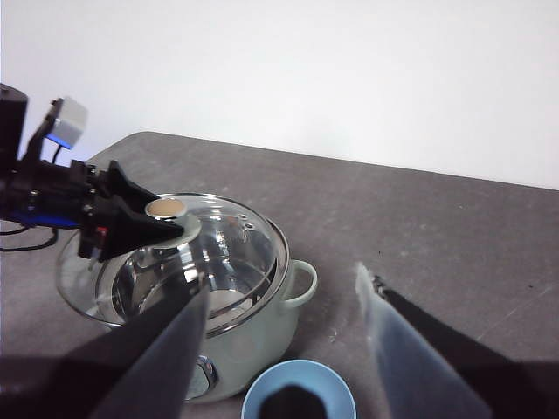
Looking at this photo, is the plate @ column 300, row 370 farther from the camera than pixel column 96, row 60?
No
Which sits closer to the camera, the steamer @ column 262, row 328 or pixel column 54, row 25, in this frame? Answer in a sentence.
Of the steamer @ column 262, row 328 and pixel column 54, row 25, the lower depth value goes to the steamer @ column 262, row 328.
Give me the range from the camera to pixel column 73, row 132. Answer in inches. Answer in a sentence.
The camera is separated from pixel column 73, row 132 by 14.7 inches.
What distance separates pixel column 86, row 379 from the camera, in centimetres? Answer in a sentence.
The z-distance from the camera to pixel column 86, row 379 is 6.2 centimetres.
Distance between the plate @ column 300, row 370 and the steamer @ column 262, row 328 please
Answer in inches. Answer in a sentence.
The Euclidean distance from the plate @ column 300, row 370 to the steamer @ column 262, row 328 measures 2.9 inches.
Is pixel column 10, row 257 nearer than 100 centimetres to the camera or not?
Yes
